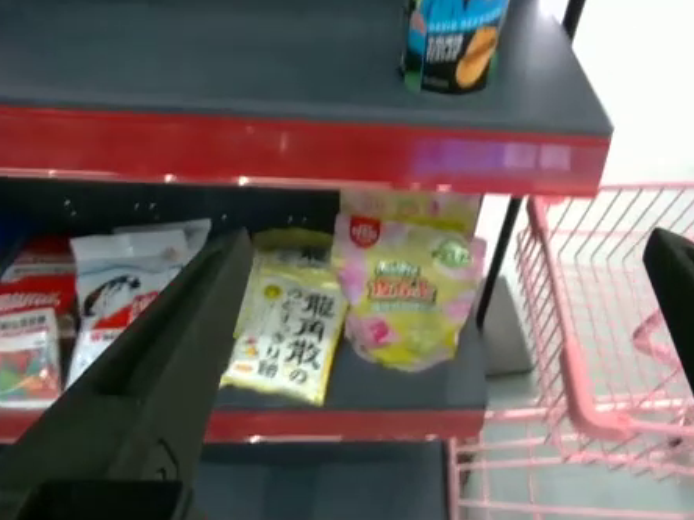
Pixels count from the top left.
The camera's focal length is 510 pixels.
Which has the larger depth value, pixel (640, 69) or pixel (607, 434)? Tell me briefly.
I think pixel (640, 69).
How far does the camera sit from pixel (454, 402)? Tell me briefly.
Its depth is about 63.5 cm.
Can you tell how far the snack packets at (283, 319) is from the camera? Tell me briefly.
68.7 cm, roughly.
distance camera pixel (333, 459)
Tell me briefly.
98.1 cm from the camera.
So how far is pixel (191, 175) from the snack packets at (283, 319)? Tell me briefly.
Roughly 38.0 cm.
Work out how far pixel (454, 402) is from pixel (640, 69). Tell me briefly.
Estimated: 231.2 cm.
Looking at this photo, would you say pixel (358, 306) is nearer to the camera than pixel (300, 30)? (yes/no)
No
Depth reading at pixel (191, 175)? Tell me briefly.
33.0 cm from the camera.
